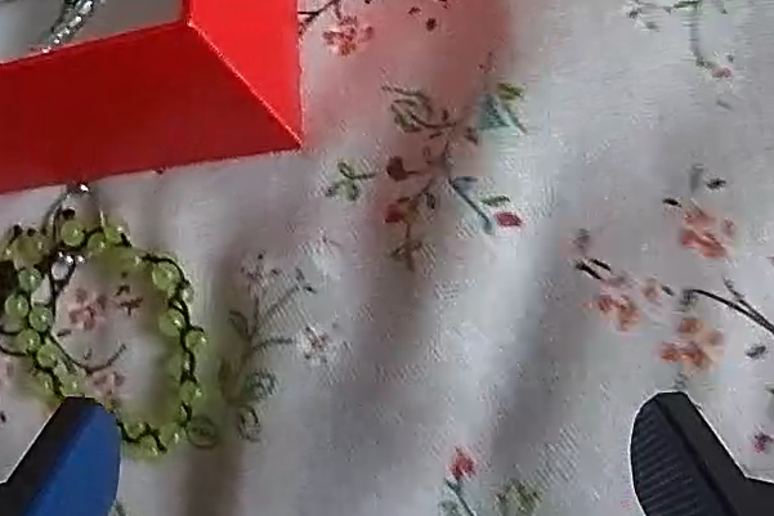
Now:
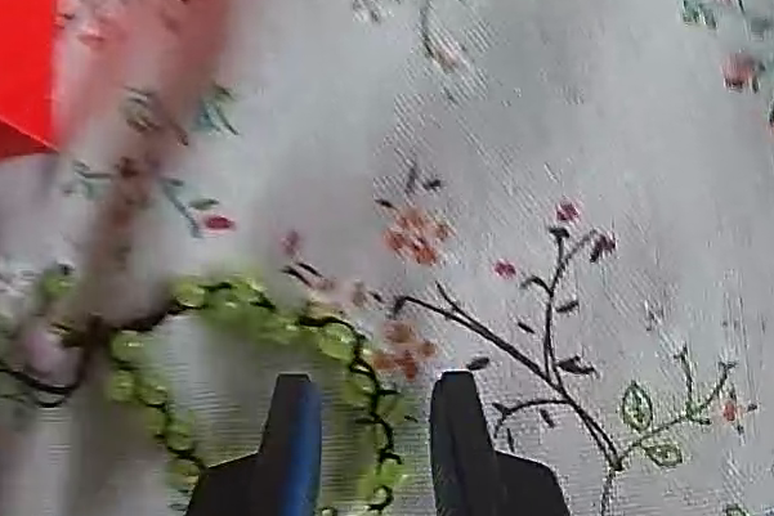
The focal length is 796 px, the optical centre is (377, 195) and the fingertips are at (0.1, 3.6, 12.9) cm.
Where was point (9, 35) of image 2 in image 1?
[268, 26]
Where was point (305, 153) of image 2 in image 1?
[593, 154]
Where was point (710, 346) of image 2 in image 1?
out of view
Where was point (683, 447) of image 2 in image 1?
out of view
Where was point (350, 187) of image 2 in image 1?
[637, 186]
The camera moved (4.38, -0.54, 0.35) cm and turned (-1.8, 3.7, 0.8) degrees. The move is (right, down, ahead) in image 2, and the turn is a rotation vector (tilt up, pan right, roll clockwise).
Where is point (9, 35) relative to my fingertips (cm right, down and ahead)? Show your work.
In image 1: (268, 26)
Lens distortion: too large to triangulate
Depth by eye ≈ 14.8 cm
Right of the camera ≈ -7.5 cm
Down from the camera ≈ -3.3 cm
From the fingertips = (right, down, depth) − fingertips = (-7.5, -3.3, 14.8) − (0.1, 3.6, 12.9) = (-7.6, -6.9, 1.9) cm
Is that point where the fingertips would close? no
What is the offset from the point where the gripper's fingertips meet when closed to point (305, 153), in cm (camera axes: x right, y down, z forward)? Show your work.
In image 1: (593, 154)
Lens distortion: small
Without the rotation = (593, 154) rotated by (1.8, -3.7, -0.8) degrees = (538, 127)
Shift in x = 538 − 305 = 233 px
Pixels from centre = 538 − 377 = 161 px
Depth = (focal length × move right − pixels from centre × move ahead) ÷ shift = (796 × 4.38 − 161 × 0.35) ÷ 233 = (3486.48 − 56.35) ÷ 233 = 3430.13 ÷ 233 = 14.7 cm
Right of the camera = (x − centre x) × depth ÷ focal length = (305 − 377) × 14.7 ÷ 796 = -1.3 cm
Down from the camera = (y − centre y) × depth ÷ focal length = (153 − 195) × 14.7 ÷ 796 = -0.8 cm
From the fingertips = (right, down, depth) − fingertips = (-1.3, -0.8, 14.7) − (0.1, 3.6, 12.9) = (-1.4, -4.4, 1.8) cm
Is that point where the fingertips would close? no
